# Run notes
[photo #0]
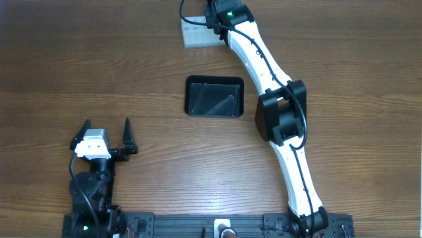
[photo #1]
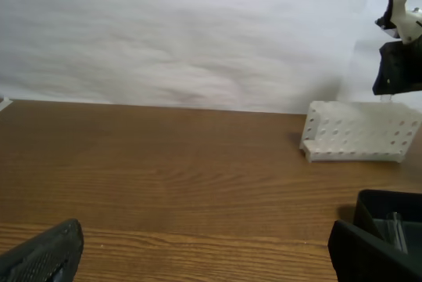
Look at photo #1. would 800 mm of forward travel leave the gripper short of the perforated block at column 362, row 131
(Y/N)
N.
